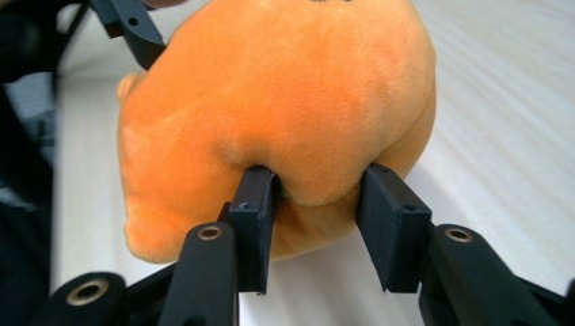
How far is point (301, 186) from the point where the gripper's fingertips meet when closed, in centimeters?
1.7

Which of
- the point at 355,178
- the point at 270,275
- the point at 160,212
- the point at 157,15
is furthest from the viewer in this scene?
the point at 157,15

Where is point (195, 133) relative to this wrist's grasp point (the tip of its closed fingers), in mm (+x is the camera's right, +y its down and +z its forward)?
(-46, -18, 7)

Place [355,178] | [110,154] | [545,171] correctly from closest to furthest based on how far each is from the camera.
[355,178]
[545,171]
[110,154]

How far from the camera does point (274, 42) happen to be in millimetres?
118

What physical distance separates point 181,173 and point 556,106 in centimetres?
28.7

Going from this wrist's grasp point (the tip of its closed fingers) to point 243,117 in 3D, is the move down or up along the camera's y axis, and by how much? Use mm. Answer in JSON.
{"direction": "up", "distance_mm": 24}

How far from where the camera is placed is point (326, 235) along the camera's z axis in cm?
11.0

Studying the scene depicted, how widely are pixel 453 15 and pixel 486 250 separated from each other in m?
0.338

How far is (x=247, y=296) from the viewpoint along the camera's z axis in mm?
173

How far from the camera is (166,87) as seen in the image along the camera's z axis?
12.7 centimetres

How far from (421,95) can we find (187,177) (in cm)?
9.0

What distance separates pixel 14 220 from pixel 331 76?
1.208 ft

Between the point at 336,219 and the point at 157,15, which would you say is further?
the point at 157,15

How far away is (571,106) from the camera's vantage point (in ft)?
0.765

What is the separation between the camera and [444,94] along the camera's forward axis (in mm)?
252

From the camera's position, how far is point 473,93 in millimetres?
250

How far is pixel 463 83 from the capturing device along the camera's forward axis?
257 mm

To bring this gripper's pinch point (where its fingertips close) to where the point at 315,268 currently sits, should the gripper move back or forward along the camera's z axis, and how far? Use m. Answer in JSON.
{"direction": "forward", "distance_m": 0.067}

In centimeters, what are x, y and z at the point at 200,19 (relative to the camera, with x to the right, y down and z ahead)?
(-3.9, -6.4, 13.1)

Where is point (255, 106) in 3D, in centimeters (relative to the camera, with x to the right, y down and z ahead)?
(-1.2, -2.2, 11.4)

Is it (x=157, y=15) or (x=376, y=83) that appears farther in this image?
(x=157, y=15)

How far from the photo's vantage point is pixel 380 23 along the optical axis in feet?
0.311

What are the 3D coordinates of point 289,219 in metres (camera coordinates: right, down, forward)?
(0.001, 0.020, 0.107)

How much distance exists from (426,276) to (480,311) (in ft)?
0.082

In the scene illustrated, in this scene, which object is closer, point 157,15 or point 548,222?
point 548,222
